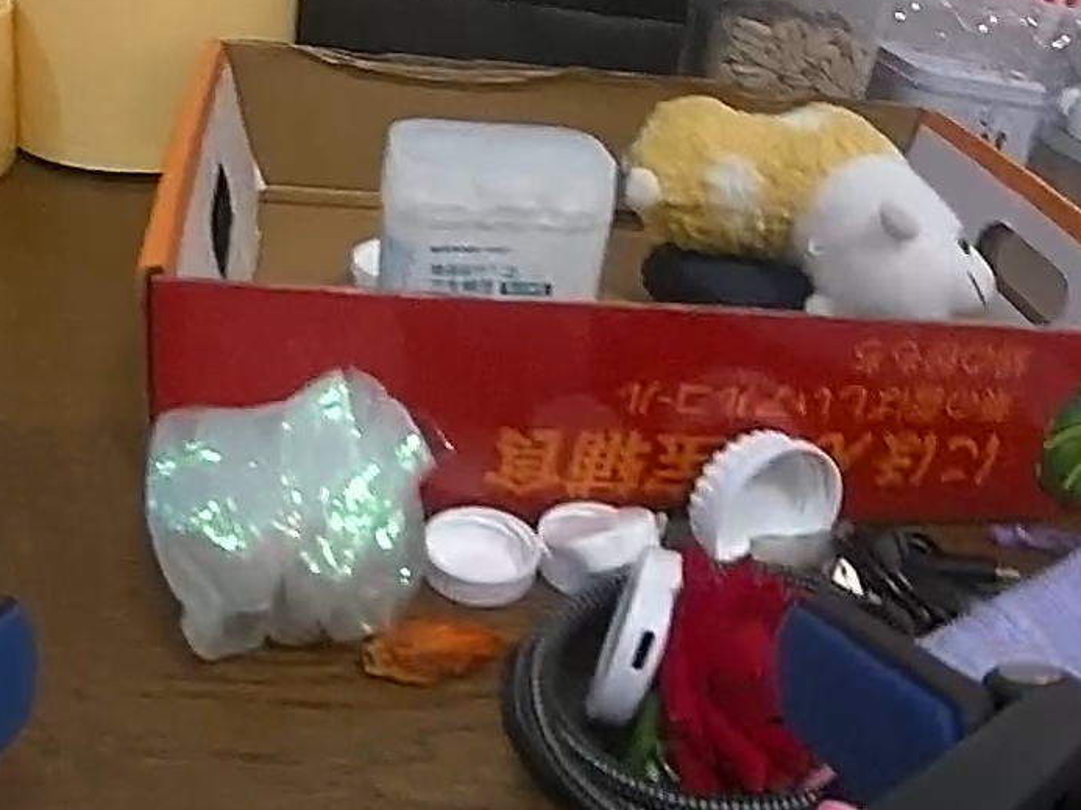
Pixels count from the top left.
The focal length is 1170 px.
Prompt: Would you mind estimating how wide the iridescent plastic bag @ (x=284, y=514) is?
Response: 5.6 centimetres

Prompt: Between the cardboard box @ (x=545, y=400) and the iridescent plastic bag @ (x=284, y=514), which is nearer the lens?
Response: the iridescent plastic bag

